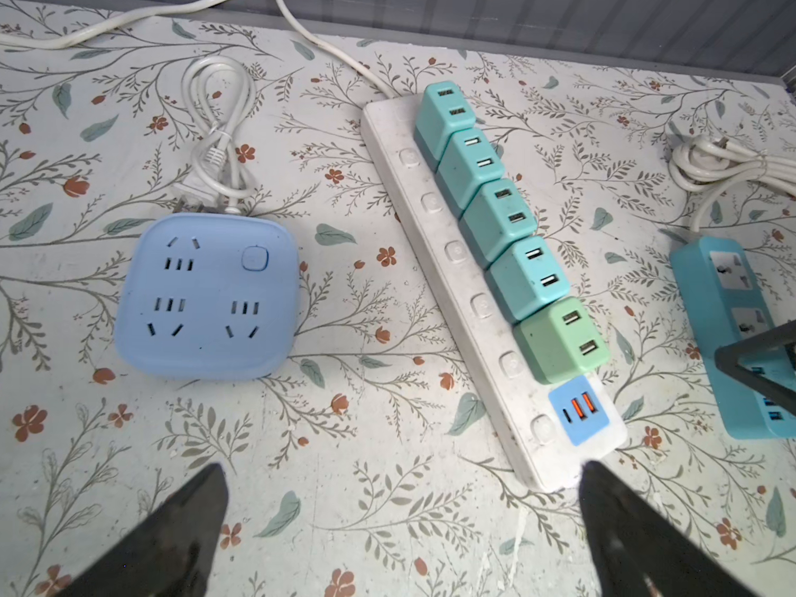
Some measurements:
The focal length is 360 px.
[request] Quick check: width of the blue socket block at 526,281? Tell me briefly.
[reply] Around 4.5 cm, I'd say.
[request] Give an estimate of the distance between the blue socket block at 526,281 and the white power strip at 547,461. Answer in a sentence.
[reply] That's roughly 10.7 cm.
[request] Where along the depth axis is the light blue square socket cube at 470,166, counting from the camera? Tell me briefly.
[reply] Estimated at 23.9 cm.
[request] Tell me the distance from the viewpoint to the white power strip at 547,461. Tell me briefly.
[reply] About 22.4 cm.
